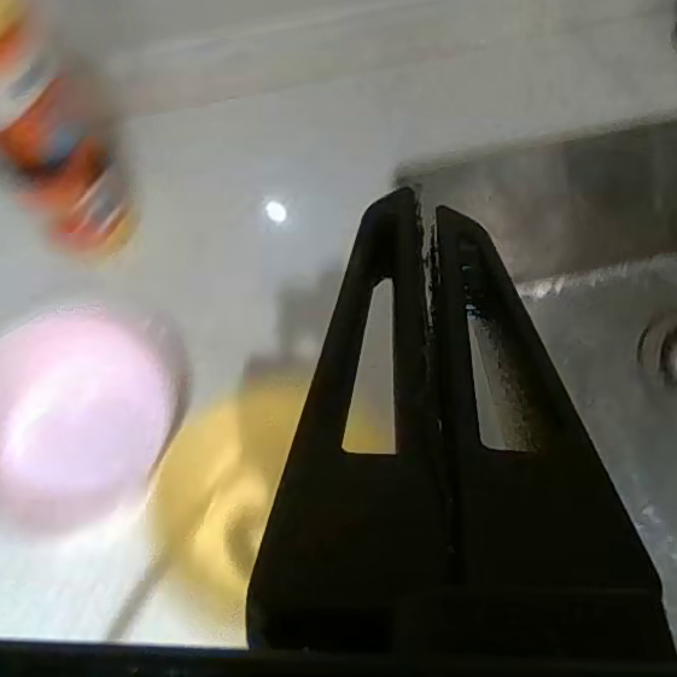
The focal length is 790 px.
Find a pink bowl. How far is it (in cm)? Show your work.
Pixel: (57, 415)
Edges: (13, 520), (103, 311)
Span in the image = sqrt((103 - 13)^2 + (520 - 311)^2) = 228 px
Actual span ≈ 12.4 cm
Depth = focal length * actual span / span in the image = 790 * 12.4 / 228 = 43.0 cm
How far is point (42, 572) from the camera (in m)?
0.417
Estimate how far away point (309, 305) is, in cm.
49.3
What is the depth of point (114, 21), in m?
0.532
